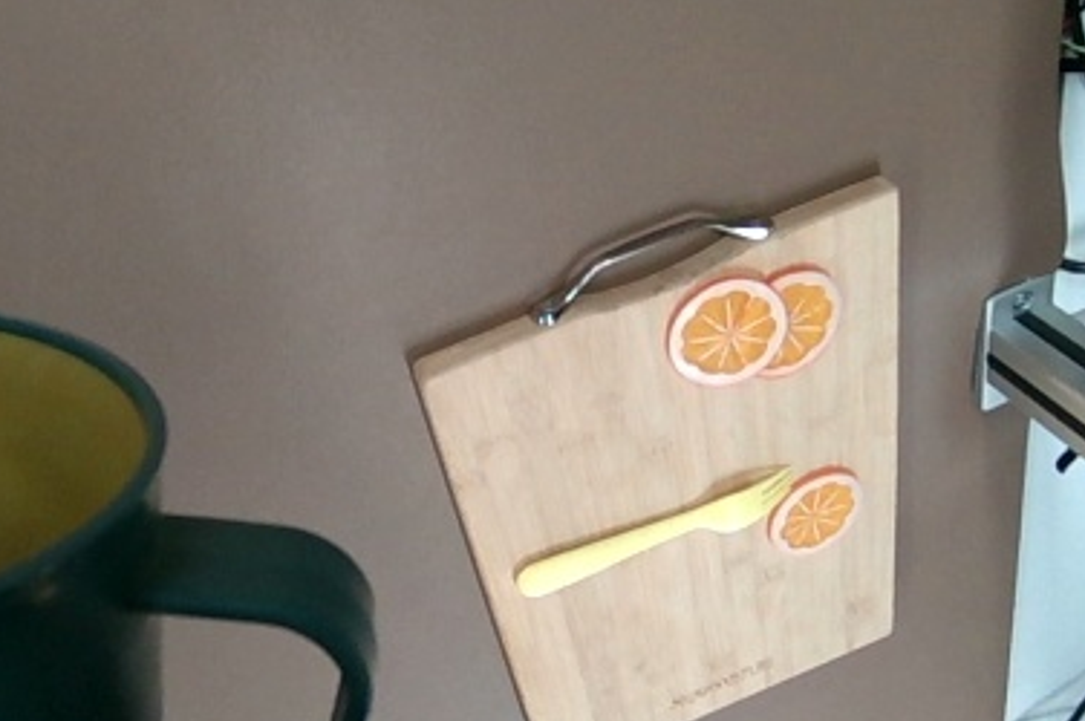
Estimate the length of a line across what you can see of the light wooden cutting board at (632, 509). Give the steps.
Real span ≈ 24.0 cm
Opposite edges: (477, 571), (895, 406)
Apparent span = √((895 − 477)² + (571 − 406)²) = 449 px
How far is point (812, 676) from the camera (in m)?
0.74
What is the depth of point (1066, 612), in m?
0.80
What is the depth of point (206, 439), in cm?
50.0
